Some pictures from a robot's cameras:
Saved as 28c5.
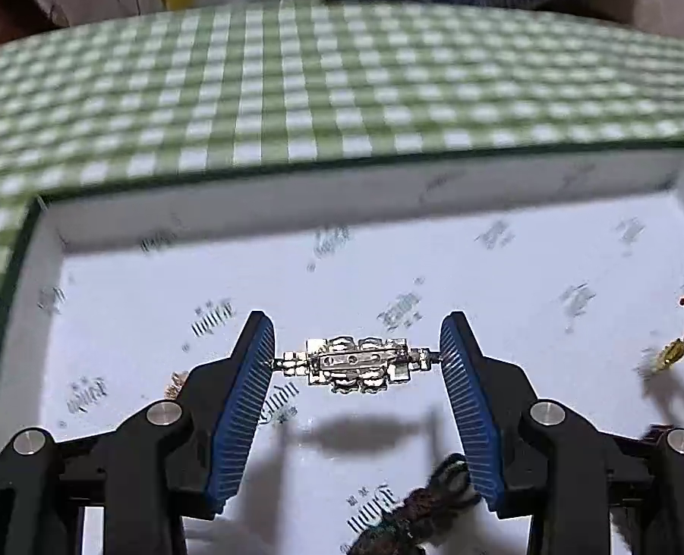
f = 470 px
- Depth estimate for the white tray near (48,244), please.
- Estimated at 17.2 centimeters.
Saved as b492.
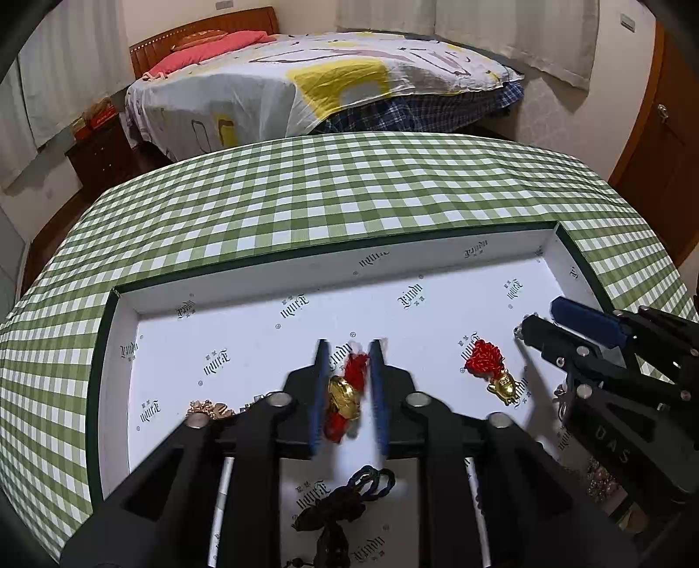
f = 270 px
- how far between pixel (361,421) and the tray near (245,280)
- Estimated: 10.1 centimeters.
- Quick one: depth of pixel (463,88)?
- Pixel (463,88) sits about 60.6 centimeters away.
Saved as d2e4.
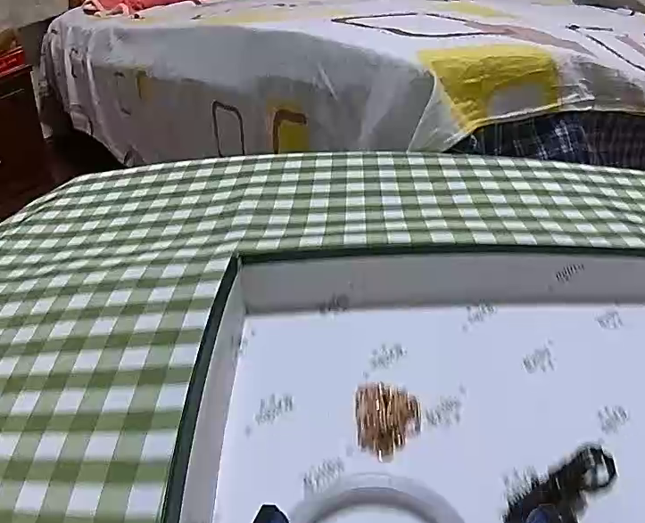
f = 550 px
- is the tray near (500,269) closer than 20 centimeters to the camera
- Nope.
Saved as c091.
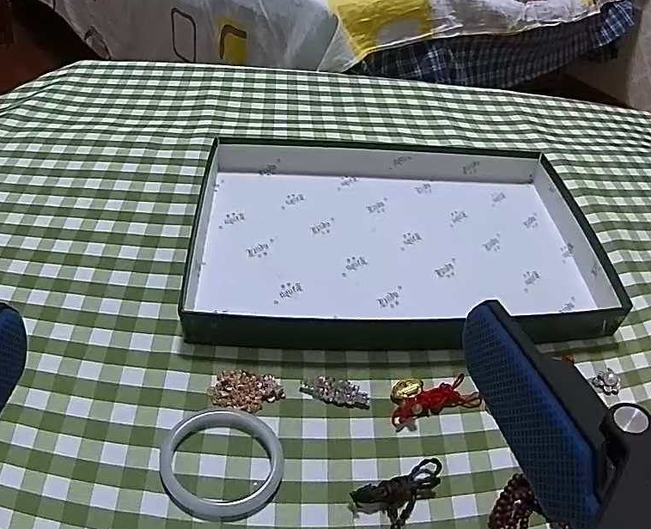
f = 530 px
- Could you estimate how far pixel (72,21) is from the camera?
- I'd say 143.2 centimeters.
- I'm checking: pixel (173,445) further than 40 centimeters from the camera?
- Nope.
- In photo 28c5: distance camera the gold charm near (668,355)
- Close to 15.4 centimeters.
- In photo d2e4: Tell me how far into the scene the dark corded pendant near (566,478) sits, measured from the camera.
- The depth is 17.9 centimeters.
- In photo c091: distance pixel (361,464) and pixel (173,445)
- Close to 10.8 centimeters.
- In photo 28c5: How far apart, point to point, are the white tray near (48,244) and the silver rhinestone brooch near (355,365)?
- They're about 13.9 centimeters apart.
